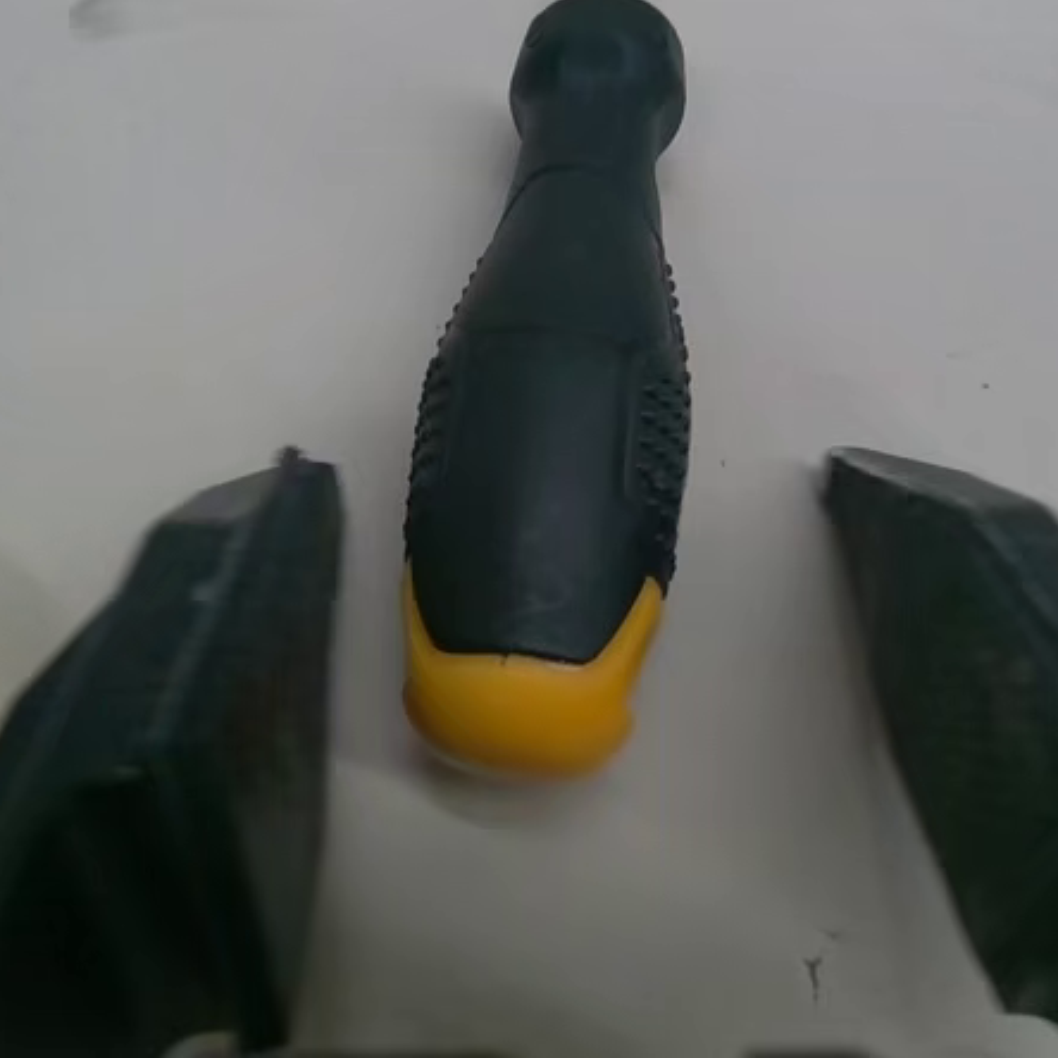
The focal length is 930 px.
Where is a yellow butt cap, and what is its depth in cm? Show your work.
Pixel: (527, 711)
Endpoints: (406, 673), (634, 680)
Size in pixels = sqrt((634 - 406)^2 + (680 - 673)^2) = 228 px
True size ≈ 1.9 cm
Distance from the camera = focal length * true size / size in pixels = 930 * 1.9 / 228 = 7.8 cm
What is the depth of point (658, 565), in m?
0.080
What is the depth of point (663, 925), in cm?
8.3
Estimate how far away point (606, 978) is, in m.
0.081
